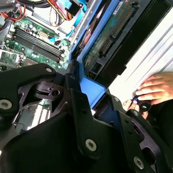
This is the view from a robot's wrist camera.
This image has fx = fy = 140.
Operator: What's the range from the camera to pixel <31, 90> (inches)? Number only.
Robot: 4.0
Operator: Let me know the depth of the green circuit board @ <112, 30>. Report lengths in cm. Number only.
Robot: 12.0
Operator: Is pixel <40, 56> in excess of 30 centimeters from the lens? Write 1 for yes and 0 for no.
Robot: 1
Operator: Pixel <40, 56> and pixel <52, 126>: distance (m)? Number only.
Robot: 0.368
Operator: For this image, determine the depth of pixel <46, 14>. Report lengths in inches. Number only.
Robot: 14.0
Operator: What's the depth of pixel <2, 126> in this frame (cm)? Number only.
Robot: 6.3
